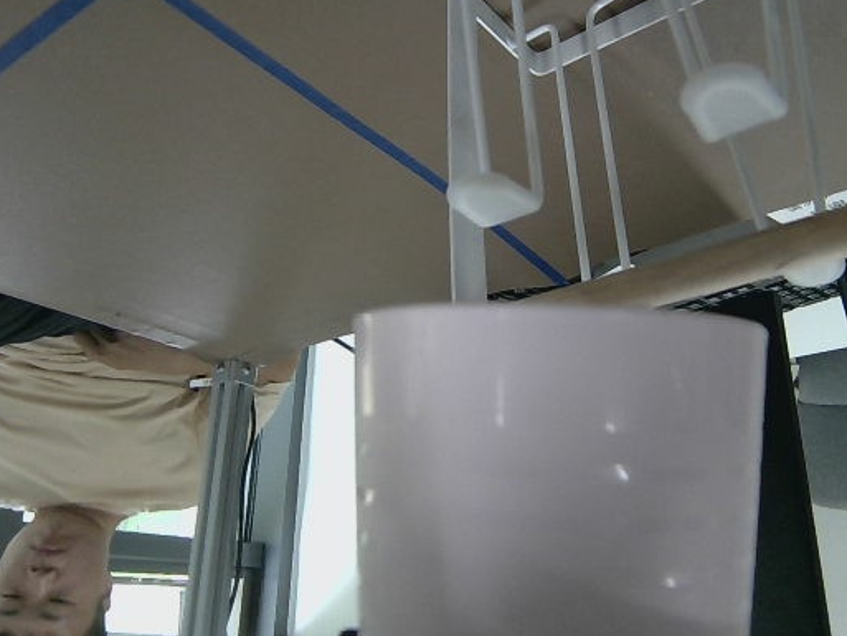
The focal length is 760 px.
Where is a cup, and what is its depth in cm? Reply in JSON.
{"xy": [558, 456], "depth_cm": 10.6}
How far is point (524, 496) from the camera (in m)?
0.106
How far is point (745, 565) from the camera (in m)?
0.121
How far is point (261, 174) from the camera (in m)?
0.485
